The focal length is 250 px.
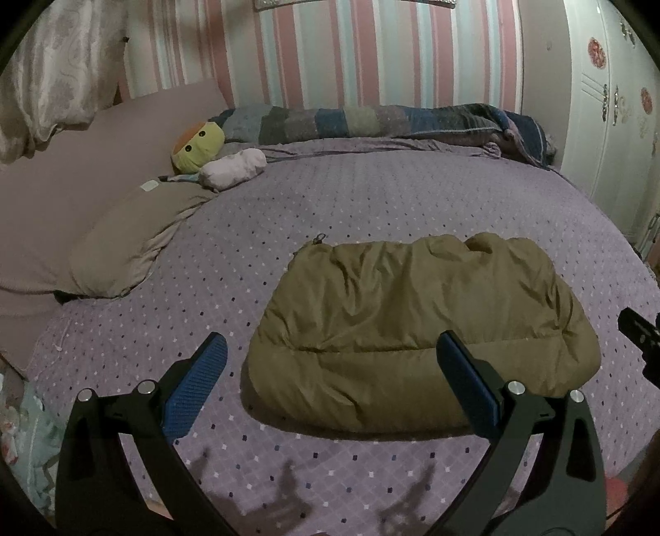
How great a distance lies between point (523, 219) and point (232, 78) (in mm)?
1842

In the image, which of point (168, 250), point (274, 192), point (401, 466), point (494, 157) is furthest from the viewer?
point (494, 157)

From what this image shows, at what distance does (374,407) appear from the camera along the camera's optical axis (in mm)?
233

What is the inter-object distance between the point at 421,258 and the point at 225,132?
1.215 m

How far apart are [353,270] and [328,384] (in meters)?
0.162

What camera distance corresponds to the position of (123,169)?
2.506ft

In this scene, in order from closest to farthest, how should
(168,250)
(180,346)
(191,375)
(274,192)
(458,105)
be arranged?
(191,375)
(180,346)
(168,250)
(274,192)
(458,105)

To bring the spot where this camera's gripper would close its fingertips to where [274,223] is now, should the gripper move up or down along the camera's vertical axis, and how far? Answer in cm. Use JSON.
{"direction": "up", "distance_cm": 14.4}

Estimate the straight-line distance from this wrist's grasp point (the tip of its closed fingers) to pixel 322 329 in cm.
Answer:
16.7

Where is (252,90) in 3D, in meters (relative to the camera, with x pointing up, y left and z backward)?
(1.182, 0.537, -1.374)

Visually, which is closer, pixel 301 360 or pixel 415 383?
pixel 415 383

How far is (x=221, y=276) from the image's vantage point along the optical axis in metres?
0.494

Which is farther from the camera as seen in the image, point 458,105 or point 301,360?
point 458,105

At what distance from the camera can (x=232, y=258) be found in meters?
0.539

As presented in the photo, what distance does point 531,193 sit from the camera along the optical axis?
29.57 inches

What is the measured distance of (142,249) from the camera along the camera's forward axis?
0.561 metres

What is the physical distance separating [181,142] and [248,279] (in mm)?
920

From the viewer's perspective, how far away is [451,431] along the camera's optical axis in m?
0.241

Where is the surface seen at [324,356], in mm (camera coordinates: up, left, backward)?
(-103, 9, -274)

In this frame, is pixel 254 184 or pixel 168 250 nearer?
pixel 168 250

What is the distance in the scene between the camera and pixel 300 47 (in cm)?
117.8

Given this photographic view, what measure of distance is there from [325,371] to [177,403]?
0.703ft

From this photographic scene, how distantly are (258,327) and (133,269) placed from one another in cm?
45.0

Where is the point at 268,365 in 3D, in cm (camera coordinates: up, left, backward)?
(-11.7, 7.3, -27.2)

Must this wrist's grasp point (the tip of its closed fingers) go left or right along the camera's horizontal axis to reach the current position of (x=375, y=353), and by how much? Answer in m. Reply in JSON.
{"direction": "right", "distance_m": 0.049}

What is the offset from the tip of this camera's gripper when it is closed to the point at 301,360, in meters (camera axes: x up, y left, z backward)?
(-0.075, 0.034, -0.146)

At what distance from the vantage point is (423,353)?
240 millimetres
